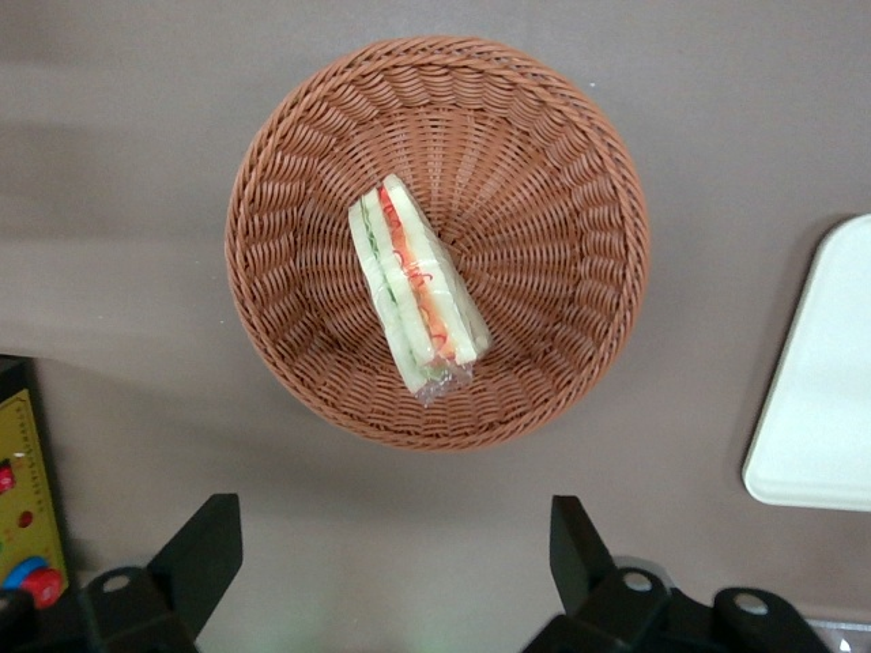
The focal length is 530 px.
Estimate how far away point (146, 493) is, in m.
0.512
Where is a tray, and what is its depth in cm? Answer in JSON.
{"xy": [824, 396], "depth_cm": 45.2}
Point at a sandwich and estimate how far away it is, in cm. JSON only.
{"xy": [415, 285], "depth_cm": 33.0}
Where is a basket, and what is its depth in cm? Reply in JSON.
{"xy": [572, 231], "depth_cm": 39.4}
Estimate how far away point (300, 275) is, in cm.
41.5
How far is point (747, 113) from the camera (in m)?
0.372
